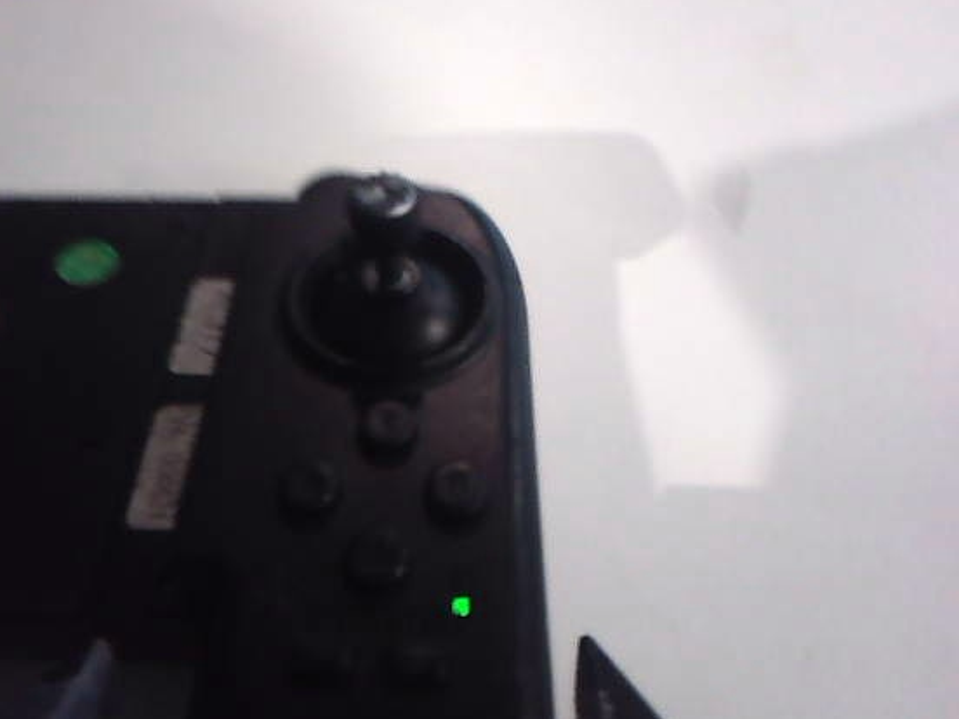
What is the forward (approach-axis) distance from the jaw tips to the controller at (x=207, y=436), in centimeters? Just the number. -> 2.0
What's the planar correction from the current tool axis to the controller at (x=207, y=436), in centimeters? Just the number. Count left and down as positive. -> [1.9, -1.6]
